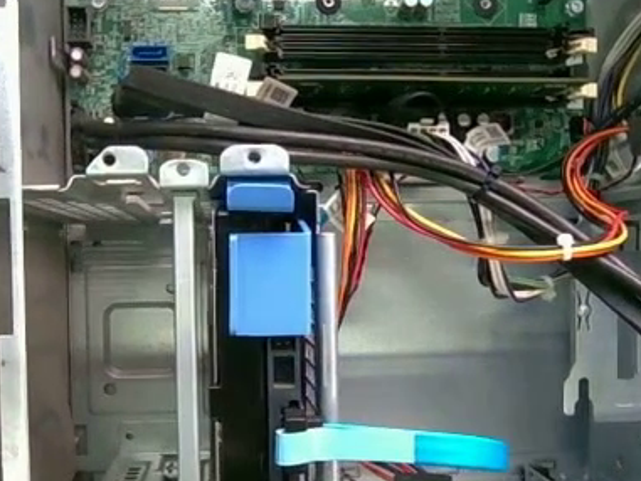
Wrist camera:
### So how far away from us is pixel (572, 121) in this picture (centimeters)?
32.8 centimeters

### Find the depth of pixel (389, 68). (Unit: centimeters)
31.6 centimeters

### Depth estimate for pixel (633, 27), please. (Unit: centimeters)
33.0 centimeters

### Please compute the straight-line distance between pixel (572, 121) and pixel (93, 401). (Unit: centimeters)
26.3 centimeters

